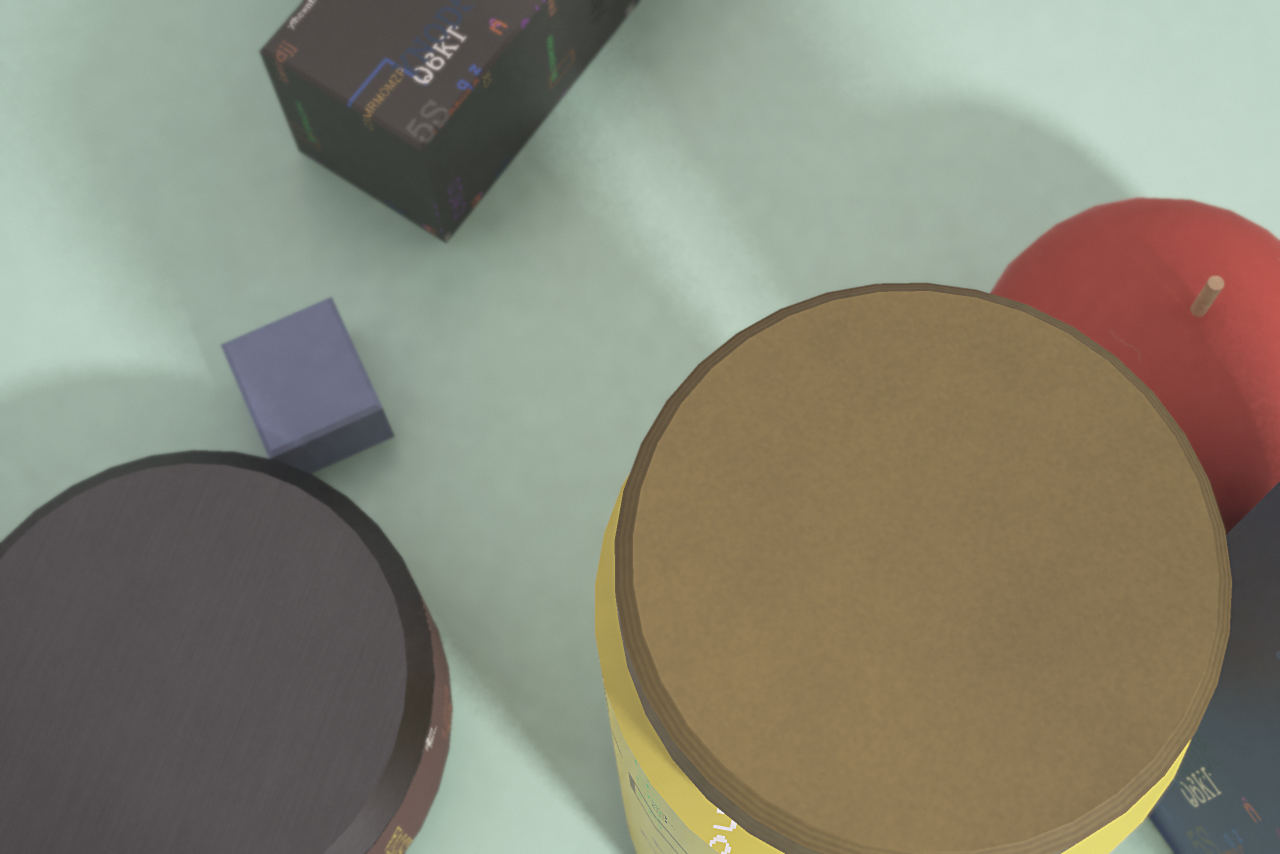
Input: I'd like to know the distance between the block near (307, 389) and the jar near (908, 588).
Options: 17.3 cm | 26.8 cm
Output: 17.3 cm
Input: Which one is closer up, the jar near (908, 588) or the surface at (234, 740)?
Options: the jar near (908, 588) | the surface at (234, 740)
Output: the jar near (908, 588)
Input: Could you estimate how far the surface at (1040, 267) is from the camera?
Options: 59.3 cm | 30.2 cm | 228.1 cm | 116.3 cm
Output: 30.2 cm
Input: Does the block near (307, 389) or the surface at (1043, 649) sit farther from the camera?
Options: the surface at (1043, 649) | the block near (307, 389)
Output: the block near (307, 389)
Input: At what distance from the camera does the surface at (1029, 846) appear?
Options: 17.7 cm | 38.1 cm
Output: 17.7 cm
Input: What's the range from the camera to the surface at (962, 320)?
Options: 36.8 cm | 19.6 cm | 69.1 cm | 10.5 cm
Output: 19.6 cm
Input: The surface at (806, 431) is how far from the camera?
Options: 35.2 cm | 19.2 cm
Output: 19.2 cm
